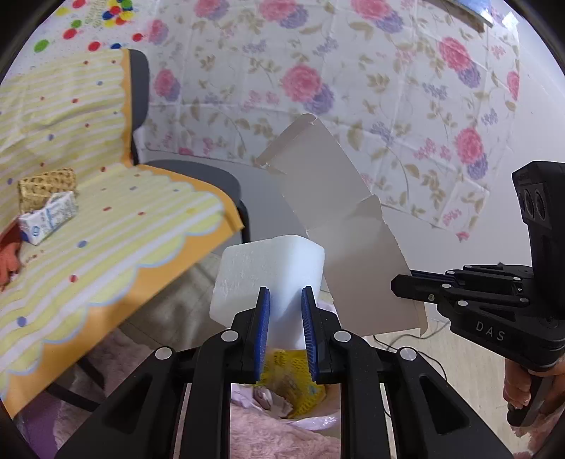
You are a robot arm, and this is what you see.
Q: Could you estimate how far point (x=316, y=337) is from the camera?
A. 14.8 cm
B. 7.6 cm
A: B. 7.6 cm
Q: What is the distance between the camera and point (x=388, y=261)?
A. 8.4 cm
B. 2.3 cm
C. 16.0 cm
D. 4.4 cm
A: C. 16.0 cm
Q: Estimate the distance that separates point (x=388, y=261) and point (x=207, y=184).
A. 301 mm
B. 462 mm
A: A. 301 mm
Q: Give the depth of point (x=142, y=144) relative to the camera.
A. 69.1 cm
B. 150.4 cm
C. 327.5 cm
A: A. 69.1 cm
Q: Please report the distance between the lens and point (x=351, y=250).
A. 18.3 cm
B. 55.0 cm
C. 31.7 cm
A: A. 18.3 cm
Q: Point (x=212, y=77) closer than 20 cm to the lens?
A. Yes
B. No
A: B. No
